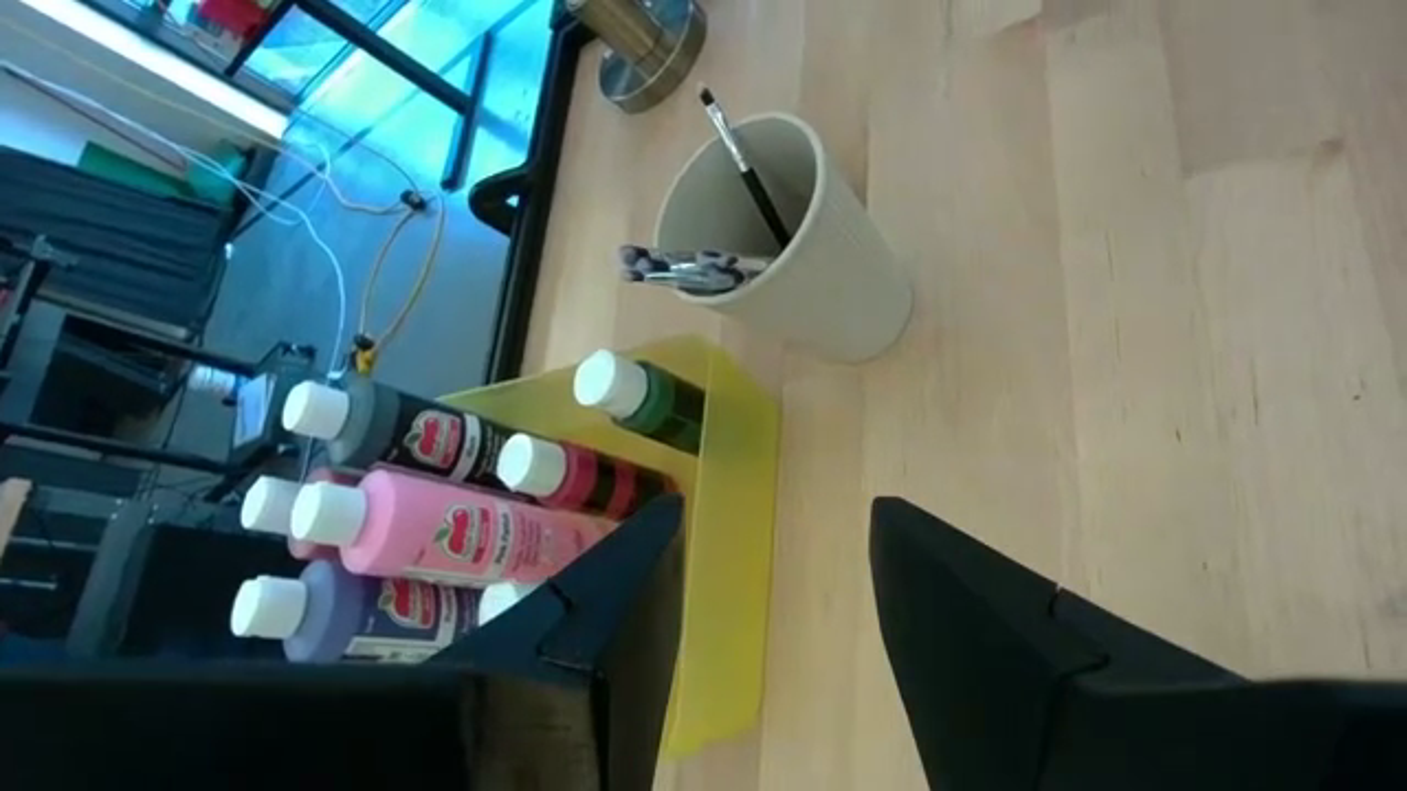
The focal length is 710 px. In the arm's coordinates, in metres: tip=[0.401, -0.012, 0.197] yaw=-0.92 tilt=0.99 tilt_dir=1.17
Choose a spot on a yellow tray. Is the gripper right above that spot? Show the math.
Yellow tray: at (726, 480)
Going straight down, the gripper lands at: (1083, 657)
Gap right in the image ≈ -0.122 m
Gap up in the image ≈ 0.081 m
Image right, in the arm's axes = (cos(yaw), sin(yaw)) = (cos(-0.92), sin(-0.92)) = (0.606, -0.796)
Image up, in the arm's axes = (-sin(yaw), cos(yaw)) = (0.796, 0.606)
Move = gap right * image right + gap up * image up = -0.122 * (0.606, -0.796) + 0.081 * (0.796, 0.606) = (-0.009, 0.146) m
New position = tip + move = (0.401, -0.012) + (-0.009, 0.146) = (0.392, 0.134) m
Distance to move = sqrt((-0.009)^2 + 0.146^2) = 0.146 m
Lined up (within 0.02 m)? 0.146 >= 0.02, so no
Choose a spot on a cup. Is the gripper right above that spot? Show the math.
Cup: at (827, 297)
Going straight down, the gripper lands at: (1083, 657)
Gap right in the image ≈ -0.052 m
Gap up in the image ≈ 0.136 m
Image right, in the arm's axes = (cos(yaw), sin(yaw)) = (cos(-0.92), sin(-0.92)) = (0.606, -0.796)
Image up, in the arm's axes = (-sin(yaw), cos(yaw)) = (0.796, 0.606)
Move = gap right * image right + gap up * image up = -0.052 * (0.606, -0.796) + 0.136 * (0.796, 0.606) = (0.077, 0.124) m
New position = tip + move = (0.401, -0.012) + (0.077, 0.124) = (0.478, 0.112) m
Distance to move = sqrt(0.077^2 + 0.124^2) = 0.146 m
Lined up (within 0.02 m)? 0.146 >= 0.02, so no
